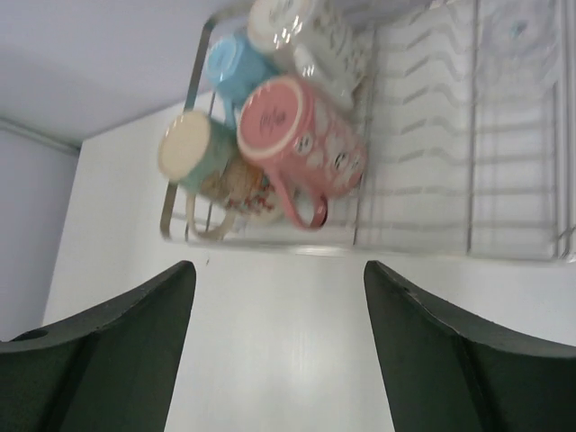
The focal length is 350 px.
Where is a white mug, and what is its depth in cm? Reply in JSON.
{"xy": [304, 35], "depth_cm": 32.9}
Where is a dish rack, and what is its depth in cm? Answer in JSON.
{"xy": [471, 135], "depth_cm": 35.2}
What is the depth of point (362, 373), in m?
0.357
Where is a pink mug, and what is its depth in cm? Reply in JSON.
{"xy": [292, 135], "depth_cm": 29.6}
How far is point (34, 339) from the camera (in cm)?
6.9
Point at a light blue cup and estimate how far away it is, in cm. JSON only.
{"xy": [237, 67], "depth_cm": 37.6}
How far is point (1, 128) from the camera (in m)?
0.753
